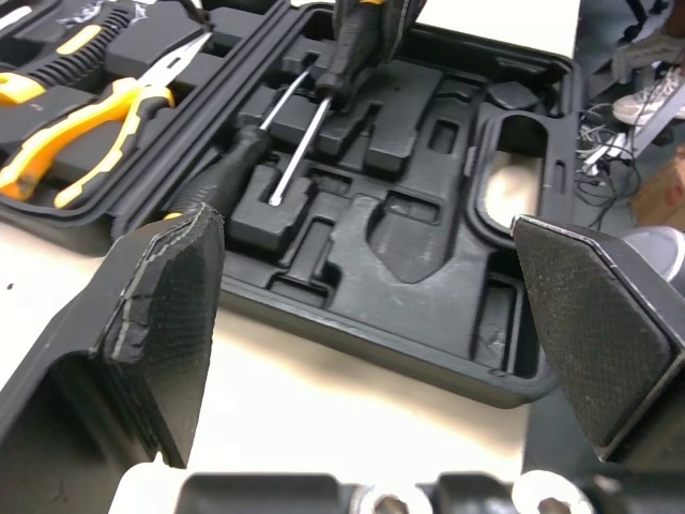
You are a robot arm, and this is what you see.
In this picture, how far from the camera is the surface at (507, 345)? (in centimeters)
17.5
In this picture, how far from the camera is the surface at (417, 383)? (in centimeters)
18.1
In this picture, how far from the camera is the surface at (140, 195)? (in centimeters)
19.2
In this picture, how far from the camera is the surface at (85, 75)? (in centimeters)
24.7
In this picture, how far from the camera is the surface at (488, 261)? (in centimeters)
19.0
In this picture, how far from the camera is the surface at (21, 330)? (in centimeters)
18.8
